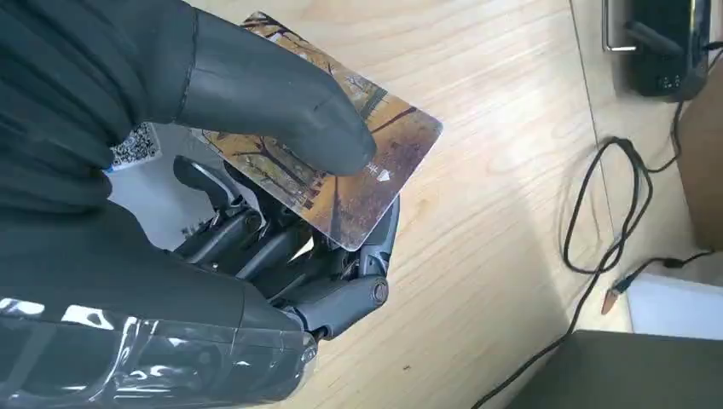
Input: Give me the depth of the QR label located at <135, 145>. Answer in cm. Number only.
Output: 18
Input: Is the card located at <394, 158> further away from the camera than the point at <581, 77>?
Output: No.
Input: From where this photo was taken, how far away is the point at <562, 220> in cm? Number only.
Output: 38
Input: Say how far the point at <562, 220> is from the point at <581, 77>. Answer in cm. Number only.
Output: 15
Input: Along the viewing direction, how far away is the point at <562, 345> in cm? Number only.
Output: 38
Input: Which is nearer in depth, the point at <426, 139> or the point at <453, 100>?
Output: point at <426, 139>
